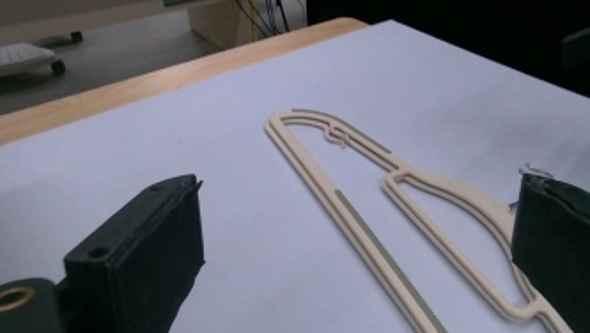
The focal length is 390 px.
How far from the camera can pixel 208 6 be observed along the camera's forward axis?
1871 millimetres

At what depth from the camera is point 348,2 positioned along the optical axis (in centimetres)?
134.5

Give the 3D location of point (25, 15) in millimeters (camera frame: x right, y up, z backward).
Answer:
(-808, 456, -1204)

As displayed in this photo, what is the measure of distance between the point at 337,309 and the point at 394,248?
0.223ft

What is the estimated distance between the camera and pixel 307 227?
30.5 centimetres

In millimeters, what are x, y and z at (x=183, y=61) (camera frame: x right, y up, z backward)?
(-515, 489, -1822)

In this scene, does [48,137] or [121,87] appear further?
[121,87]

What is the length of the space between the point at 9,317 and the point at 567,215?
0.323ft

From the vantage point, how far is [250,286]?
26.5 centimetres

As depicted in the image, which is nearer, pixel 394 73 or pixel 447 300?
pixel 447 300

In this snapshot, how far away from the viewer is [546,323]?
0.783 feet

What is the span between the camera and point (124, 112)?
425 millimetres

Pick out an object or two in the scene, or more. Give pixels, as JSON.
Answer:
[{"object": "cream hanger", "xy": [427, 229]}]

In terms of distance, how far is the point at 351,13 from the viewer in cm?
135.6

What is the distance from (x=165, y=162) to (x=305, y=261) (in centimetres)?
16.9

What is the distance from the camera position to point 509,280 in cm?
26.7
